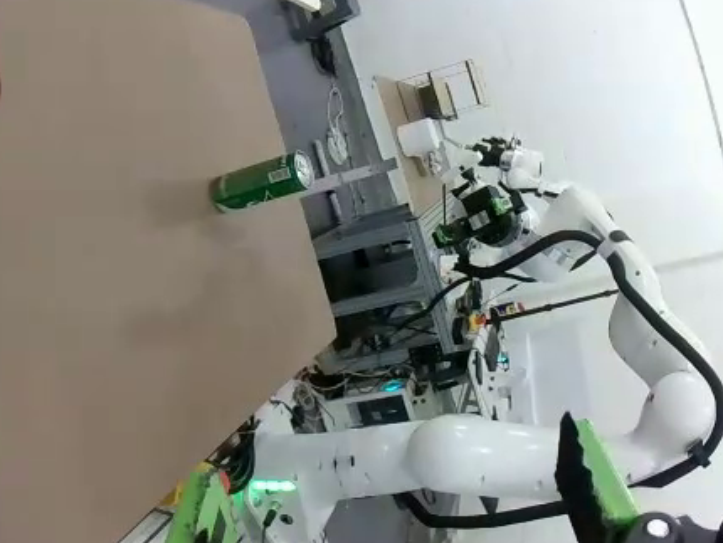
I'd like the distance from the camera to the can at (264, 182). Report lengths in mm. 765 millimetres
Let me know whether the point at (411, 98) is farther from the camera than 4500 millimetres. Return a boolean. false
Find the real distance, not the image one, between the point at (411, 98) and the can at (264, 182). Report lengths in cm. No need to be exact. 206 centimetres
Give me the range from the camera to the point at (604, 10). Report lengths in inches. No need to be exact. 147 inches
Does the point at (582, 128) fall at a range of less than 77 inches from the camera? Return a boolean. false
